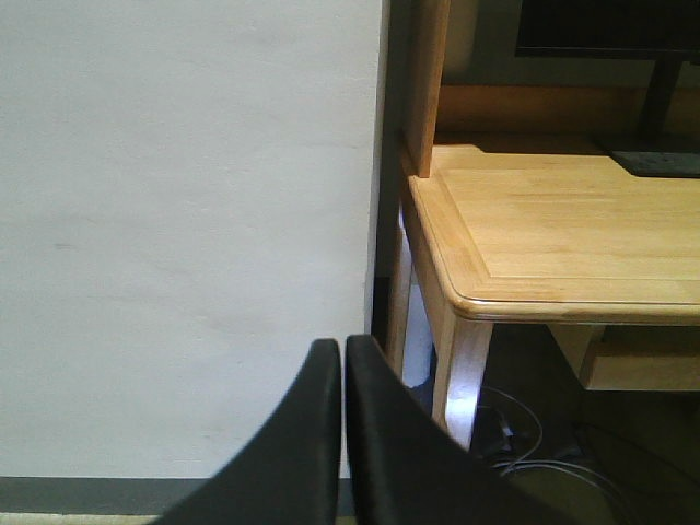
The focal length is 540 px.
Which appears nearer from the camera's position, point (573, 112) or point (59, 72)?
point (59, 72)

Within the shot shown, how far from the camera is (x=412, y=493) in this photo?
0.207 ft

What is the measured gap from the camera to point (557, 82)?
36.31 inches

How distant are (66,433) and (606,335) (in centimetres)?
89.1

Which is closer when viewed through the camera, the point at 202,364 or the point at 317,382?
the point at 317,382

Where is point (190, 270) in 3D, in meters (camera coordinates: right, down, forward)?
(-0.219, 0.046, 0.813)

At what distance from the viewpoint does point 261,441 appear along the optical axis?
0.254ft

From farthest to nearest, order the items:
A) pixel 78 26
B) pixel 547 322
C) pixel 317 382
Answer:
1. pixel 78 26
2. pixel 547 322
3. pixel 317 382

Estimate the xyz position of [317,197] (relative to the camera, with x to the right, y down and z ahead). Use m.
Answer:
(-0.027, -0.059, 0.758)

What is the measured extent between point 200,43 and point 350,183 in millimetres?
259

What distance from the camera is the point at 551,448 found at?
124.6 cm

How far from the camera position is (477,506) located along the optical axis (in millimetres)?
60

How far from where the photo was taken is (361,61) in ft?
2.202

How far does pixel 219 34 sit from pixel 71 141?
24.6cm

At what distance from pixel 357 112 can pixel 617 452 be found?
3.419 ft

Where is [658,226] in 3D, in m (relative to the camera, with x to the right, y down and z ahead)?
(0.371, -0.015, 0.631)

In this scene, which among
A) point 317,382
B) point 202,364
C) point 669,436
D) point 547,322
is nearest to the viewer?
point 317,382

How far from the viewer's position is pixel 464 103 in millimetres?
916

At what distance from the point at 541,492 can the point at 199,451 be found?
715 mm

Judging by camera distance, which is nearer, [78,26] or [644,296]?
[644,296]

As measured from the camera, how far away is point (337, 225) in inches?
30.71

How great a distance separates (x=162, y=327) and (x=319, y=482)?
0.849m

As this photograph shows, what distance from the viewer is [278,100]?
0.695 meters
